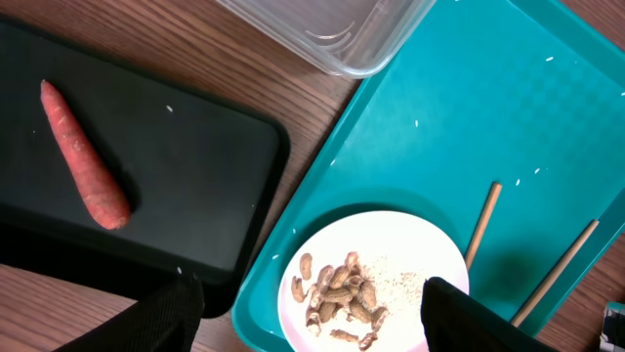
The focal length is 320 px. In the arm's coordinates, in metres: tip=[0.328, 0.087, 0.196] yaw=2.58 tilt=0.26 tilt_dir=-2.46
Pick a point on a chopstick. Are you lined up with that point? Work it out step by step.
Chopstick: at (571, 252)
Where the gripper would land: (293, 168)
Error right in the picture ≈ 0.289 m
Error up in the picture ≈ -0.090 m
Picture right, in the arm's axes = (cos(yaw), sin(yaw)) = (cos(2.58), sin(2.58)) = (-0.846, 0.533)
Picture up, in the arm's axes = (-sin(yaw), cos(yaw)) = (-0.533, -0.846)
Move = error right · picture right + error up · picture up = 0.289 · (-0.846, 0.533) + (-0.090) · (-0.533, -0.846) = (-0.197, 0.230) m
New position = tip + move = (0.328, 0.087) + (-0.197, 0.230) = (0.131, 0.317) m
Distance to move = √((-0.197)² + 0.230²) = 0.303 m
Lined up (within 0.02 m)? 0.303 ≥ 0.02, so no
